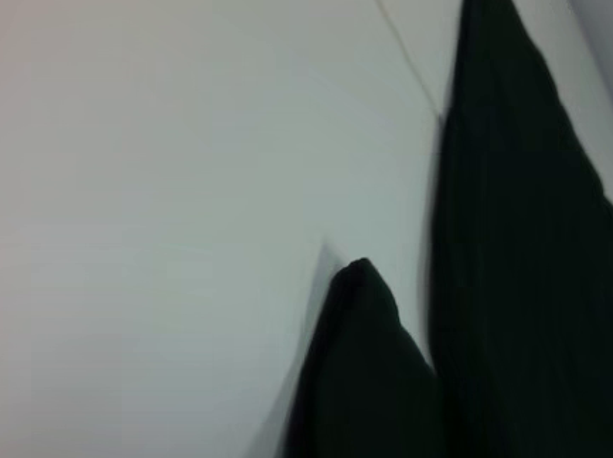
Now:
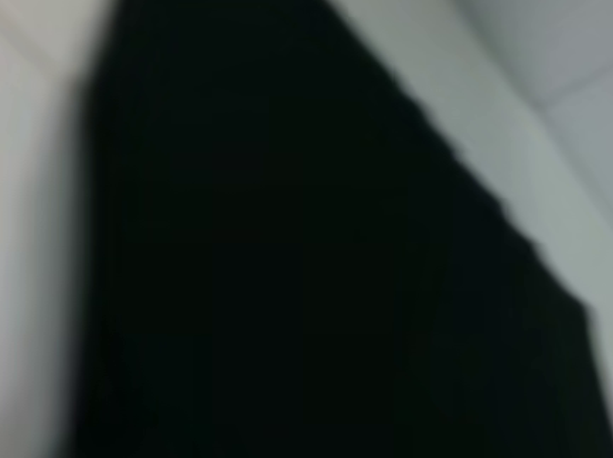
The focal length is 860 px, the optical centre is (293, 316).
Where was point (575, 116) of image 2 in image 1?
out of view
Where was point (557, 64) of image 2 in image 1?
out of view
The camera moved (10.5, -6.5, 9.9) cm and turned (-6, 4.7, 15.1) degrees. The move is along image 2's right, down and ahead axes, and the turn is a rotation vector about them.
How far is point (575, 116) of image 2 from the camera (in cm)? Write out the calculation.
Same point in image 1: out of view, so can't triangulate
Estimated depth ≈ 96.4 cm
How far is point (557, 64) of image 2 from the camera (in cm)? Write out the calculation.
Same point in image 1: out of view, so can't triangulate
Estimated depth ≈ 91.4 cm
